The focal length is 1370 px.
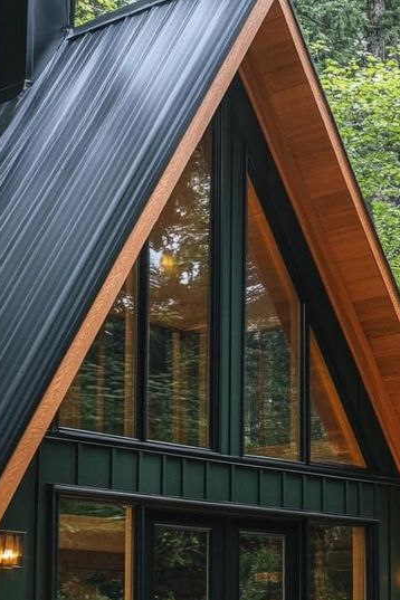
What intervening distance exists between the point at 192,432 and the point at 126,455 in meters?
0.64

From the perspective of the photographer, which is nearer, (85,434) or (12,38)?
(85,434)

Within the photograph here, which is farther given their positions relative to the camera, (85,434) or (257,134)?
(257,134)

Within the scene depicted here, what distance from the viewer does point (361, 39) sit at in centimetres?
1854

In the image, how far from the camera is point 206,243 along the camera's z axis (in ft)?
31.3

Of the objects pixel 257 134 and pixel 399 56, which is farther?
pixel 399 56

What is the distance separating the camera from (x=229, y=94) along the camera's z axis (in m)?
9.94

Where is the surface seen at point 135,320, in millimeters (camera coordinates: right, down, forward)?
(-419, 133, 8970)

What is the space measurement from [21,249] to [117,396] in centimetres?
129

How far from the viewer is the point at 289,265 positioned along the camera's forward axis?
10.1m

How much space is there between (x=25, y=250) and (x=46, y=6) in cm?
313

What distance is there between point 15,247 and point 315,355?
303cm

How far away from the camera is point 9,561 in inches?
311

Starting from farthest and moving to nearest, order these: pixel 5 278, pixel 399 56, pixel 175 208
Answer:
pixel 399 56 > pixel 175 208 > pixel 5 278

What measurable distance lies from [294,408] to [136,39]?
2861 mm

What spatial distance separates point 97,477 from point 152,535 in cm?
64

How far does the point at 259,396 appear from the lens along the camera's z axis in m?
9.74

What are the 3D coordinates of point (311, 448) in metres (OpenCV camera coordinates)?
(0.82, 1.10, 10.08)

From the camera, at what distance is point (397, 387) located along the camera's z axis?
33.9 ft

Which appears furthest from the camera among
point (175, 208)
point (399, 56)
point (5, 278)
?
point (399, 56)

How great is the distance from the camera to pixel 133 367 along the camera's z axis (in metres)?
8.91

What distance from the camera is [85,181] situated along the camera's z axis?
321 inches

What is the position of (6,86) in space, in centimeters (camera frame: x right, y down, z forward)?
(-142, -156, 1020)
